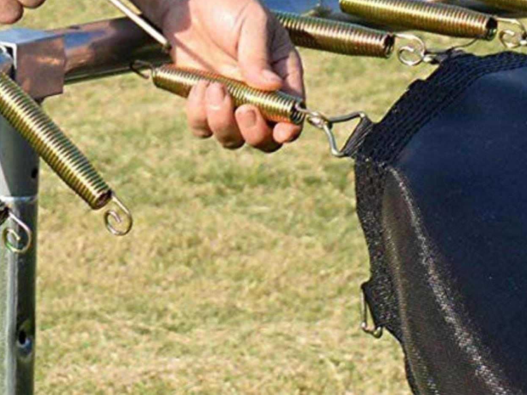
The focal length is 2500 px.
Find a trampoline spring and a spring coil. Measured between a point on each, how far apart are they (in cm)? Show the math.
Trampoline spring: at (250, 95), depth ≈ 176.1 cm
Spring coil: at (419, 14), depth ≈ 186.4 cm
Difference across the image ≈ 14.0 cm
Depth difference = 186.4 - 176.1 = 10.3 cm
Distance = √(difference across the image² + depth difference²) = √(14.0² + 10.3²) = 17.4 cm
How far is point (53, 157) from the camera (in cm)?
169.0
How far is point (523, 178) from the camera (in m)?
1.632
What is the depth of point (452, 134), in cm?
166.9
